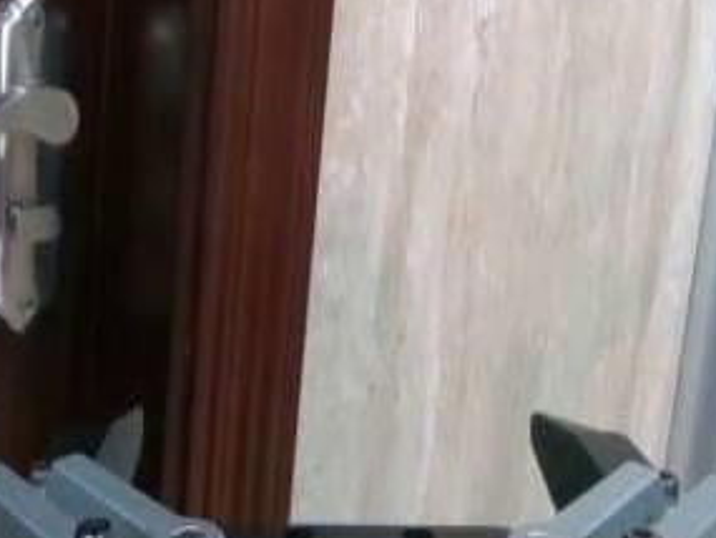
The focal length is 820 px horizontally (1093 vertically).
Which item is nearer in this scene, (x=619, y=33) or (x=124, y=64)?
(x=124, y=64)

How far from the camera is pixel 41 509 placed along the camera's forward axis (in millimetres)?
150

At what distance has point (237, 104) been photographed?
42.1 centimetres

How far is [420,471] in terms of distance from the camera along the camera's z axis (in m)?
0.59

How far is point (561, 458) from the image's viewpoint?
18.2cm

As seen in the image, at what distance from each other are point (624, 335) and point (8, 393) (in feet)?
1.65

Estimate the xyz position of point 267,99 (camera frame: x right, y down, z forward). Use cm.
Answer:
(-4.8, -6.8, 42.9)

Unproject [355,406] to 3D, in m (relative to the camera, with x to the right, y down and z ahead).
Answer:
(-0.003, 0.064, 0.539)

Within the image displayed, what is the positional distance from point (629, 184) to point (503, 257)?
0.16 meters

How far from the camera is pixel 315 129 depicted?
449mm

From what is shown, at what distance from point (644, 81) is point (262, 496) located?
1.370 feet

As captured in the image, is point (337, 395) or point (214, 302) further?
point (337, 395)

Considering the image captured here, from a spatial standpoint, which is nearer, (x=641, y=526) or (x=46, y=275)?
(x=641, y=526)

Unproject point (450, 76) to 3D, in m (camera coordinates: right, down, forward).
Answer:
(0.060, -0.095, 0.538)

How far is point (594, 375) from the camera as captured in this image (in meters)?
0.72

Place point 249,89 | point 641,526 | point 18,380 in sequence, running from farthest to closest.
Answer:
point 18,380 → point 249,89 → point 641,526

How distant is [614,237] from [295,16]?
37.4 cm

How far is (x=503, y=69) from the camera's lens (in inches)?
22.49

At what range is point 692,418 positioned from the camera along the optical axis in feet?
2.67

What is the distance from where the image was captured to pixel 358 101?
49.1 centimetres

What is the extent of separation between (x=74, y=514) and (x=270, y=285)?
0.997ft

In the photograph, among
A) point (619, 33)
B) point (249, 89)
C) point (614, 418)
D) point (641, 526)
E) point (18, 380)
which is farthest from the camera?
point (614, 418)

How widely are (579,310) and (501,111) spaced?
17.1cm
